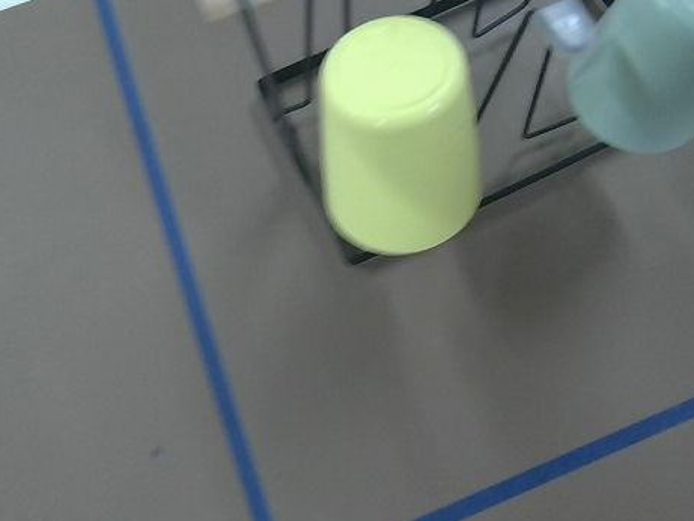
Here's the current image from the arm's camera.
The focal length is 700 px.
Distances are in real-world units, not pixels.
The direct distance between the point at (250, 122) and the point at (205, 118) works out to 0.03 meters.
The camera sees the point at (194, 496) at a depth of 0.38 meters.
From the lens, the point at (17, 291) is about 0.41 meters away.
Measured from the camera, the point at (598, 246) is 0.40 meters away.
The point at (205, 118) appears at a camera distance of 0.43 meters.
